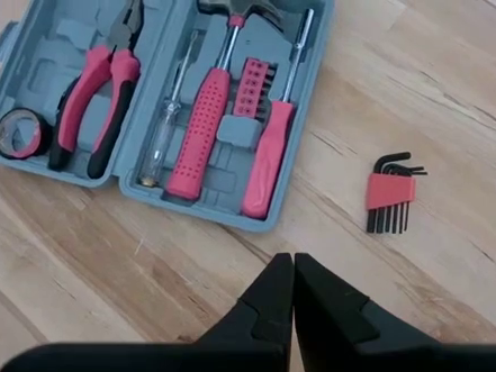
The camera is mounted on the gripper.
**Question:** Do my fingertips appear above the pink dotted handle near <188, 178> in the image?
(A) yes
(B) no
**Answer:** B

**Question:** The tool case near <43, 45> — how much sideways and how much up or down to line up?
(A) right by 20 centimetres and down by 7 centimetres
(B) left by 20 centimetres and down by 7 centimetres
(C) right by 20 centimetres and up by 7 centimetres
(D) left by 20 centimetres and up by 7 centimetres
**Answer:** D

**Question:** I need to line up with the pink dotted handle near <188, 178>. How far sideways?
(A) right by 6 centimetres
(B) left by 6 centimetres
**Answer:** B

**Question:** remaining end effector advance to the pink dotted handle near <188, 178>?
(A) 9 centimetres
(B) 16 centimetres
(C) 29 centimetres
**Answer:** B

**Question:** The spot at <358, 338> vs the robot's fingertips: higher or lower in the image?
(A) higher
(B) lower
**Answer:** B

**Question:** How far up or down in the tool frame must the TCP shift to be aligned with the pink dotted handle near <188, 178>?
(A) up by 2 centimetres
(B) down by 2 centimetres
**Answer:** B

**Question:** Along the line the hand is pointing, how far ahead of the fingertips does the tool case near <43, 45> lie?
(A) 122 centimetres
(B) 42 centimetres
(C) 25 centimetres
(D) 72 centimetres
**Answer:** C

